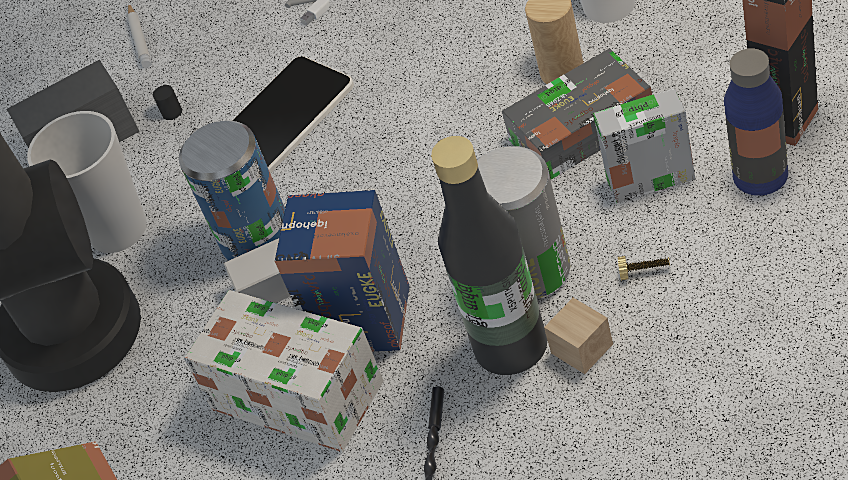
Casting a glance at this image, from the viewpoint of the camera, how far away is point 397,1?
165.8cm

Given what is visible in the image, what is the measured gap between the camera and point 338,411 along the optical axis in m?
1.31

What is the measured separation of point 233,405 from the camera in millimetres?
1360

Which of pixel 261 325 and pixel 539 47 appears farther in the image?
pixel 539 47

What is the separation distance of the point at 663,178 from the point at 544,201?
15.6 centimetres

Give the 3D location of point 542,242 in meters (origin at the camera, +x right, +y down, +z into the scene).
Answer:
(0.093, 0.002, 1.337)

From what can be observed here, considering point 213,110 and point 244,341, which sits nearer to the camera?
point 244,341

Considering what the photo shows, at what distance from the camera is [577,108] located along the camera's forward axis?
1.46 metres

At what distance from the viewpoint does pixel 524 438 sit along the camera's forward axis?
4.285 ft

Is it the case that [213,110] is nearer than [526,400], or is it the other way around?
[526,400]

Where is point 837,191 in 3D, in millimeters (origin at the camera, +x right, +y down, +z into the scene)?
(337, -40, 1392)

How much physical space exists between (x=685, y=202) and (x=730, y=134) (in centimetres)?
7.8

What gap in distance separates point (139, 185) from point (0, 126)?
18.8cm

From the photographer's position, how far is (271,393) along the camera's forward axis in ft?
4.29

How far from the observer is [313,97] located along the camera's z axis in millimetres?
1585

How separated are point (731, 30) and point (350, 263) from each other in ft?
1.50

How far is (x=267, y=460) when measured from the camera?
134.5 centimetres

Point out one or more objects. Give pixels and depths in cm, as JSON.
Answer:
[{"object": "box", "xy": [344, 263], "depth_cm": 130.2}, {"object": "cylinder", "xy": [553, 37], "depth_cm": 148.8}]
